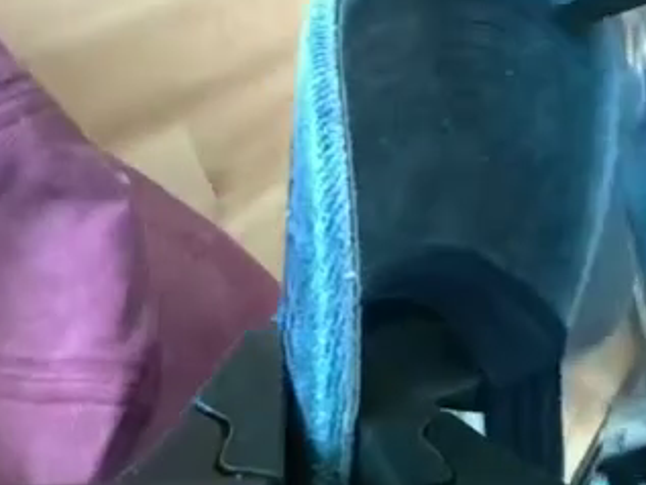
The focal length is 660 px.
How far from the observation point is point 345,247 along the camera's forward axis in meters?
0.08

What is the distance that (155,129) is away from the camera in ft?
0.81

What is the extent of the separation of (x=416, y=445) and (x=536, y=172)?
108 millimetres

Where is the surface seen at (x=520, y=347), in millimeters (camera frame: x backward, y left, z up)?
(-165, -47, -25)

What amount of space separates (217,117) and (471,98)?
140 millimetres

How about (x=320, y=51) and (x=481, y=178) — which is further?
(x=481, y=178)

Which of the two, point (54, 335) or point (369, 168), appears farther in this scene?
point (54, 335)

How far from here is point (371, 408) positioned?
0.08 meters

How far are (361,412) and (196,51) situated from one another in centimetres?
21.7

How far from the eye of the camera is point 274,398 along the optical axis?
0.251ft

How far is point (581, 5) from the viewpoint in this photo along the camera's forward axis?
151 millimetres

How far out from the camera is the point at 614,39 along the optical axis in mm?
156

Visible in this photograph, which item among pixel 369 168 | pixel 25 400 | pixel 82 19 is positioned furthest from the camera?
pixel 82 19

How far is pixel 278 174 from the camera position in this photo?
293 millimetres

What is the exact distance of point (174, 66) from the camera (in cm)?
25.4

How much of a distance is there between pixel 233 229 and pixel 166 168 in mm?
41

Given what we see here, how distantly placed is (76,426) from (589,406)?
45.2 centimetres

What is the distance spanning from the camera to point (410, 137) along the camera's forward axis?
150 mm

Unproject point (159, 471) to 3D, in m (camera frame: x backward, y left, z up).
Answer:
(-0.059, 0.015, -0.021)

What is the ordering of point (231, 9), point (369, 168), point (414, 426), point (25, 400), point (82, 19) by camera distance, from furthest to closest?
point (231, 9), point (82, 19), point (25, 400), point (369, 168), point (414, 426)

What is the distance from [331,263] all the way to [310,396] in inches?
0.61

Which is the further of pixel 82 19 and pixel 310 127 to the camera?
pixel 82 19

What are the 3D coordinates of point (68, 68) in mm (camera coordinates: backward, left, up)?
(-221, 89, 61)
